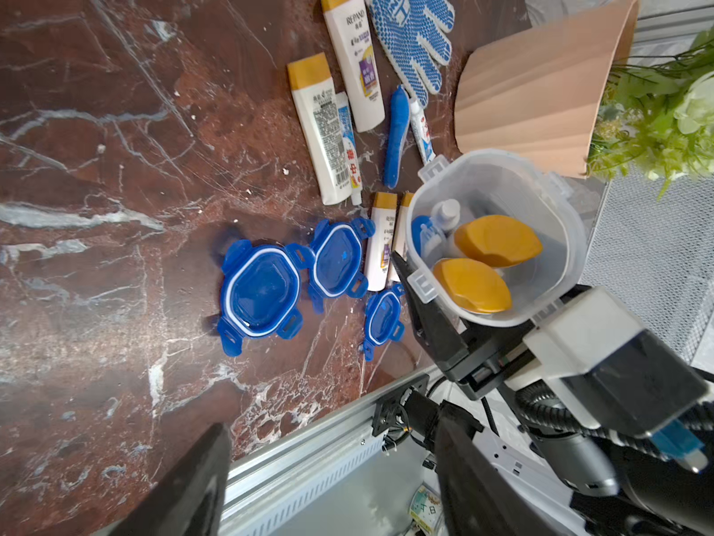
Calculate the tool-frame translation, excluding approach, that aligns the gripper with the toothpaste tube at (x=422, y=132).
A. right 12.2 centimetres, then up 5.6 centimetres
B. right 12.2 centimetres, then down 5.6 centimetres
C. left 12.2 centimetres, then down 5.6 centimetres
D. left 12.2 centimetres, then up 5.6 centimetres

A. right 12.2 centimetres, then up 5.6 centimetres

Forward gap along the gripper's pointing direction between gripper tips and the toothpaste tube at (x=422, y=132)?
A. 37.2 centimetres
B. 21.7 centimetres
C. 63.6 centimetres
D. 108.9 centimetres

A. 37.2 centimetres

